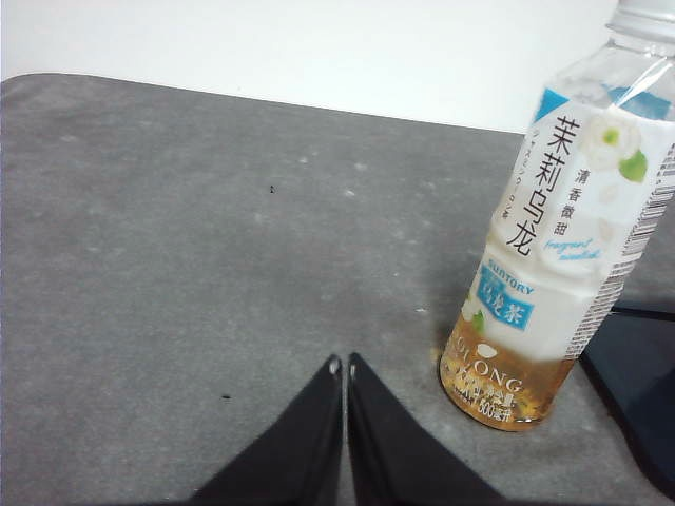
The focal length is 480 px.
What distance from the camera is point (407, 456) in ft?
0.25

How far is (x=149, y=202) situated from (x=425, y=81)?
450mm

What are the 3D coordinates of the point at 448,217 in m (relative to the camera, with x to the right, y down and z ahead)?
(0.100, -0.035, 0.463)

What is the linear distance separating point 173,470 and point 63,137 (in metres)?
0.41

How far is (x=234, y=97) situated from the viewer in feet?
2.27

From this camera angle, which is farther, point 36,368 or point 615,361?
point 615,361

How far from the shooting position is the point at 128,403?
242mm

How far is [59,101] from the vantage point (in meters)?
0.58

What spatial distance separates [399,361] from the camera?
0.29m

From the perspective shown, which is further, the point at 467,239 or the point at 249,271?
the point at 467,239

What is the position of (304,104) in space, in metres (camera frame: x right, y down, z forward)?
(-0.061, -0.220, 0.707)

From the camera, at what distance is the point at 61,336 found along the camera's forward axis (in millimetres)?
273

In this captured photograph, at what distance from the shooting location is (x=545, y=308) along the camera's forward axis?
0.21 meters

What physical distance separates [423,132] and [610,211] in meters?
0.52

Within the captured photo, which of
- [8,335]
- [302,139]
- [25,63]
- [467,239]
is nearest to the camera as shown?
[8,335]

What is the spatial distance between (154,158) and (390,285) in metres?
0.28

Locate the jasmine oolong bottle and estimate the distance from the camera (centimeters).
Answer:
[559, 233], 19.1 centimeters

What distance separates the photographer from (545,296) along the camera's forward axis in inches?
8.03
